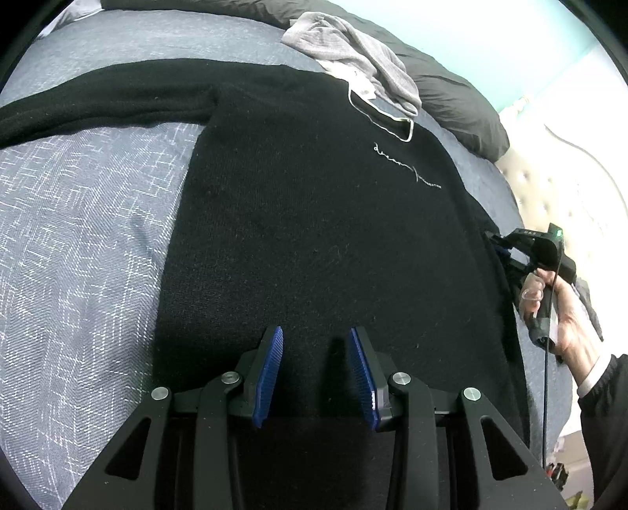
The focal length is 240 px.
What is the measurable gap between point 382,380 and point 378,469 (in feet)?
0.307

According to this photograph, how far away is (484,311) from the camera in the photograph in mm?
227

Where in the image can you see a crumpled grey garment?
[353, 51]

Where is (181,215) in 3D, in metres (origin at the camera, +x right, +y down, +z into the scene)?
(-0.071, -0.027, 0.113)

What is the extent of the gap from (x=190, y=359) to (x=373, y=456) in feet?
0.384

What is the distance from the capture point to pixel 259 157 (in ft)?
0.487

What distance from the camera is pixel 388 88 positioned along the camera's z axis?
505 mm

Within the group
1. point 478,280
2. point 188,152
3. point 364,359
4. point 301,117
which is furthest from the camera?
point 478,280

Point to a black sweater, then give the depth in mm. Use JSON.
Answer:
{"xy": [314, 216], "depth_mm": 156}

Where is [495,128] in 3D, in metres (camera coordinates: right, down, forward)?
(0.794, -0.611, 0.705)

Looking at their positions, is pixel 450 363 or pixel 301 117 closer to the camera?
pixel 450 363

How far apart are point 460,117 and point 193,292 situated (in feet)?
3.444

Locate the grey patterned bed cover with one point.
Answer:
(79,235)

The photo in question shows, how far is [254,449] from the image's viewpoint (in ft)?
0.281

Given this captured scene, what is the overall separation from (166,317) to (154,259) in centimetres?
3.0

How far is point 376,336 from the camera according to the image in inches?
5.64

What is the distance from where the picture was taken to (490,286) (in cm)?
26.2

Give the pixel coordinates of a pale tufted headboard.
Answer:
[550, 188]

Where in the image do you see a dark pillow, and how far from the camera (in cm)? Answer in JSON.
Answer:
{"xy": [463, 102], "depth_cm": 65.3}

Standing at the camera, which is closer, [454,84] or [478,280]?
[478,280]

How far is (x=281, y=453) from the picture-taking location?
0.294 ft

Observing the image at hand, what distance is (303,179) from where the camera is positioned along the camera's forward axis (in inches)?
6.46
